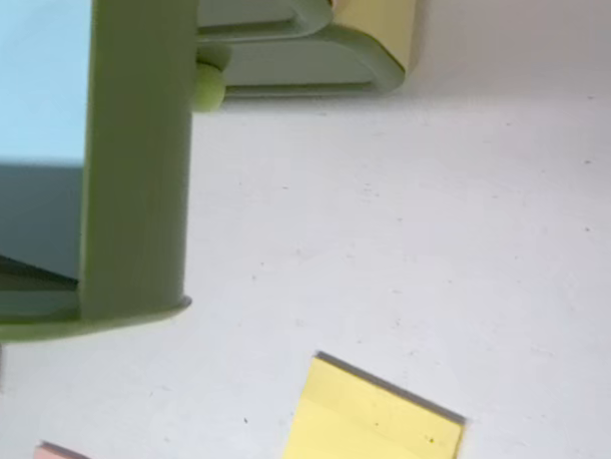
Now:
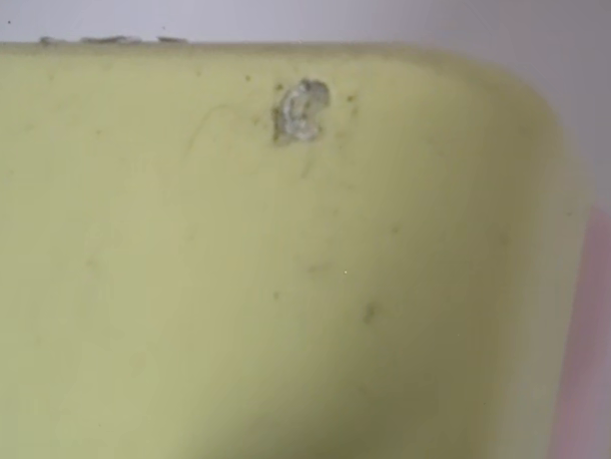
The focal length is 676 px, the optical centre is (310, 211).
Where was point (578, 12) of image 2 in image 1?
out of view
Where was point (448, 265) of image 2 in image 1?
out of view
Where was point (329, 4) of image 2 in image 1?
out of view
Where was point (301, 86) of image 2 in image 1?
out of view
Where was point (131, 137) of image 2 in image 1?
out of view
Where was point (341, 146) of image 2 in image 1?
out of view
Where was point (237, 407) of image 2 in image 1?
out of view
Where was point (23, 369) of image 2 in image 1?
out of view
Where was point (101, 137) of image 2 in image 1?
out of view
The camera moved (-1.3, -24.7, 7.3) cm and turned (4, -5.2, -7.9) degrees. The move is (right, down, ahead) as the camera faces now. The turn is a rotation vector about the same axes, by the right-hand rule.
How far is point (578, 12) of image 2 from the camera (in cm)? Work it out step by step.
In image 1: out of view, so can't triangulate
Estimated depth ~ 33.4 cm
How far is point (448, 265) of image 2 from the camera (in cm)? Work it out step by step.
In image 1: out of view, so can't triangulate
Estimated depth ~ 8.9 cm
